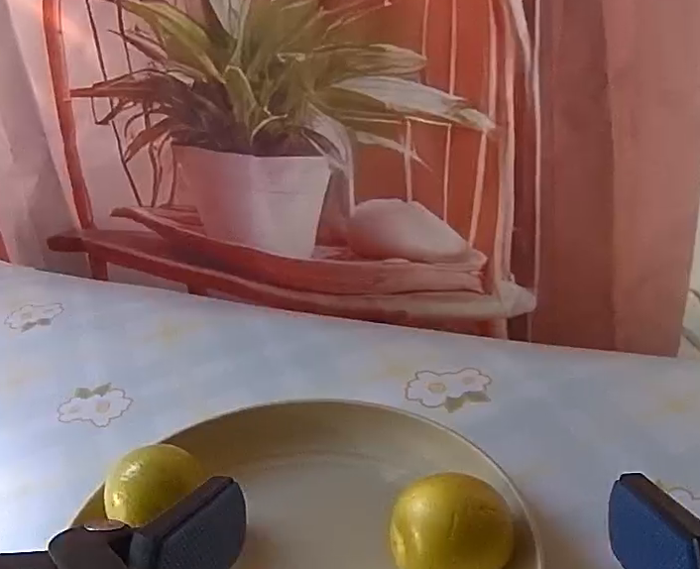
[INFO] viewer distance to point (x=311, y=559): 293 millimeters
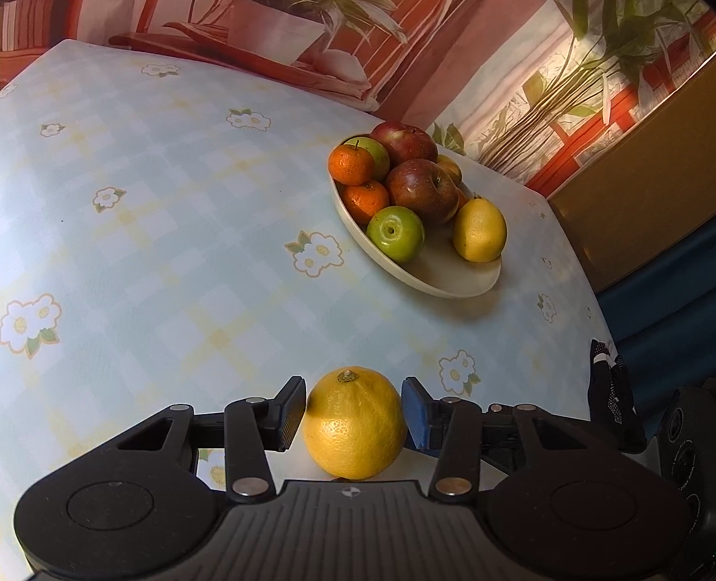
[INFO] viewer distance to point (x=80, y=221): 173 millimeters
